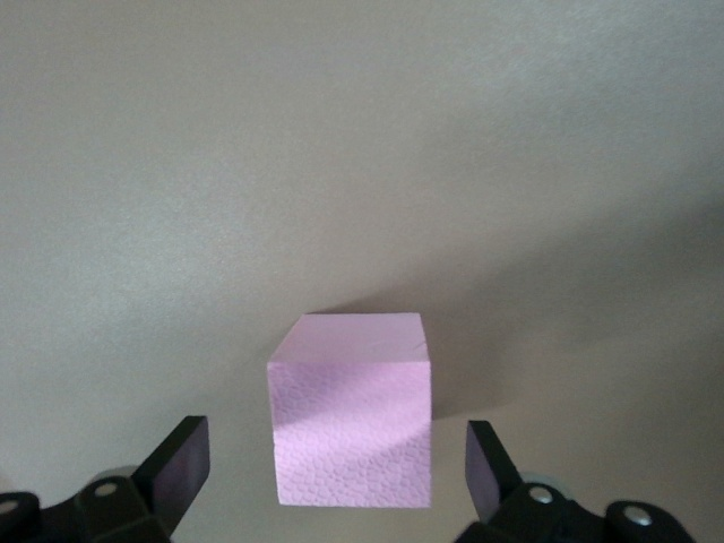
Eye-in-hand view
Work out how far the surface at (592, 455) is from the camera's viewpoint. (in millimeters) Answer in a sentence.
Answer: Measured from the camera, the surface at (592, 455) is 224 millimeters away.
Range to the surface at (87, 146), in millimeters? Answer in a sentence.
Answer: The surface at (87, 146) is at a depth of 210 millimeters.
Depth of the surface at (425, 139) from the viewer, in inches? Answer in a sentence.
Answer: The depth of the surface at (425, 139) is 7.8 inches.
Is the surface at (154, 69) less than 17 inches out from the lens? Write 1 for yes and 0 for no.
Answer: 1
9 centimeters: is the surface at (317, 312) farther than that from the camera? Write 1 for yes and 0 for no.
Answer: 1
